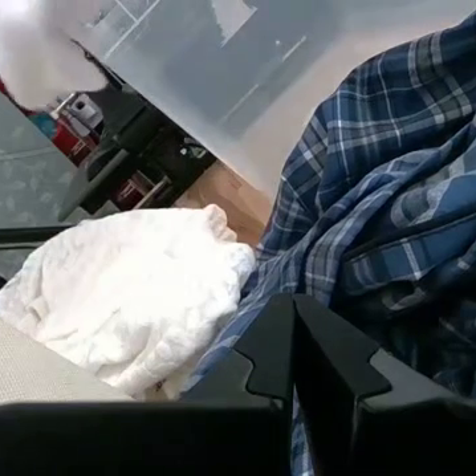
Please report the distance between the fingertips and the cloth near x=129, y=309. around 25.7 centimetres
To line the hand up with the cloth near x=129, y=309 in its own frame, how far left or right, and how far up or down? 10.7 centimetres left / 11.6 centimetres down
